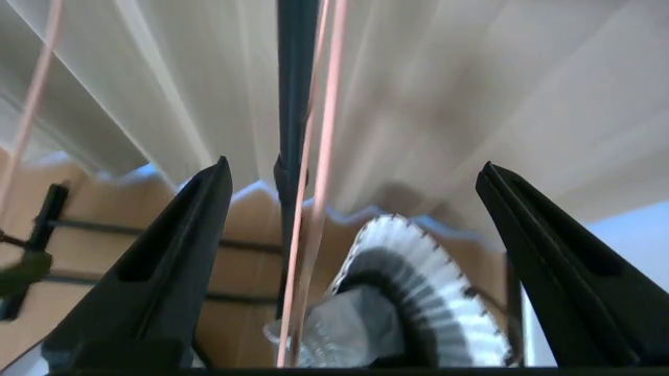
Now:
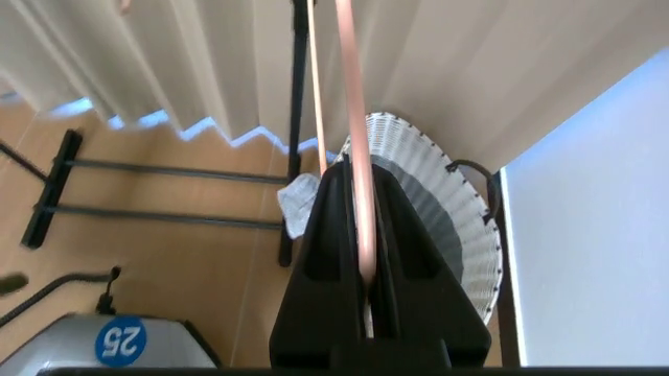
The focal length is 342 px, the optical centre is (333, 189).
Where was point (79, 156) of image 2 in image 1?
[64, 213]
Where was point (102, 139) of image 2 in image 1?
[90, 190]
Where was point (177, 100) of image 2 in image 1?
[167, 163]
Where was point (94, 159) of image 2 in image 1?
[80, 219]
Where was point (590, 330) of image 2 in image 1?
out of view
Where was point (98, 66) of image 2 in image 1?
[78, 135]
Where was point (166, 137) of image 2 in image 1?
[158, 191]
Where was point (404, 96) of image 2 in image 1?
[419, 165]
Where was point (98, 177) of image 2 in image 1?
[83, 238]
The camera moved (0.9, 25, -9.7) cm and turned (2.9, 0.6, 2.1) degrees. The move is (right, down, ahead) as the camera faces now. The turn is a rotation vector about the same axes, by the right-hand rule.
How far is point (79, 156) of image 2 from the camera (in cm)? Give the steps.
In image 1: (64, 213)
Lens distortion: small
With the camera's turn undone = (64, 213) rotated by (-2.9, -0.6, -2.1) degrees = (58, 241)
Parallax in y = 241 - 156 = 85 px
Pixels from centre = 241 - 189 = 52 px
Depth = (focal length · move down - pixels from centre · move ahead) / parallax = (342 · 25 - 52 · (-9.7)) / 85 = (8550 - (-504.4)) / 85 = 9054.4 / 85 = 106.5 cm
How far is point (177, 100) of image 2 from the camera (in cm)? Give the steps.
In image 1: (167, 163)
Lens distortion: small
With the camera's turn undone = (167, 163) rotated by (-2.9, -0.6, -2.1) degrees = (162, 186)
Parallax in y = 186 - 100 = 86 px
Pixels from centre = 186 - 189 = -3 px
Depth = (focal length · move down - pixels from centre · move ahead) / parallax = (342 · 25 - (-3) · (-9.7)) / 86 = (8550 - 29.1) / 86 = 8520.9 / 86 = 99.1 cm
